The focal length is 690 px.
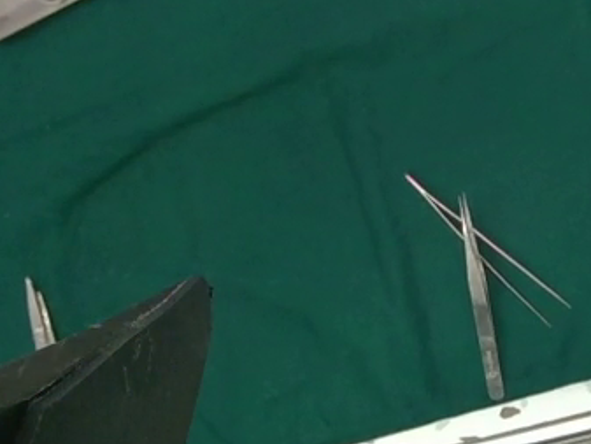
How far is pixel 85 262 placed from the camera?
0.544 m

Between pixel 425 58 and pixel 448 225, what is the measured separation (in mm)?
107

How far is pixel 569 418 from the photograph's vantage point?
41.1 centimetres

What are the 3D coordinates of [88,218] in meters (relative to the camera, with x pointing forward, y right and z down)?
(0.540, -0.150, -0.003)

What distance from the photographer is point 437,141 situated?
432 mm

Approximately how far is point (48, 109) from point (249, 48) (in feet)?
0.557

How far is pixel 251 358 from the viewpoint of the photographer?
1.620 ft

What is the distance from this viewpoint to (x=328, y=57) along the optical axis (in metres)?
0.457

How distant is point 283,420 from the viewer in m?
0.487

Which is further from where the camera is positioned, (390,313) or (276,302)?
(276,302)

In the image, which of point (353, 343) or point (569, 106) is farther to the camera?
point (353, 343)

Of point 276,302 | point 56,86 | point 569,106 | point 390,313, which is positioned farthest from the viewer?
point 56,86

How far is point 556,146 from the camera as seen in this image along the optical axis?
402 mm

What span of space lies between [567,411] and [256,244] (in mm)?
233

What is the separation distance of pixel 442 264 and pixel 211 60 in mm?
212

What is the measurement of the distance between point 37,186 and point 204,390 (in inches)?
7.84

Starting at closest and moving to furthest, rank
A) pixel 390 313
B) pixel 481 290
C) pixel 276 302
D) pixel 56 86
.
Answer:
pixel 481 290 → pixel 390 313 → pixel 276 302 → pixel 56 86

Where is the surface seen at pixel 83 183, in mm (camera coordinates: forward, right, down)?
(539, -153, -29)

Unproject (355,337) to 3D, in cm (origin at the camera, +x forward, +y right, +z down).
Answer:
(46.2, 4.0, 7.7)

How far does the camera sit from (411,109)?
0.438 m

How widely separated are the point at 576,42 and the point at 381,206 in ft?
0.521

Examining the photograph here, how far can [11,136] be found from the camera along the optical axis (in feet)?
1.847
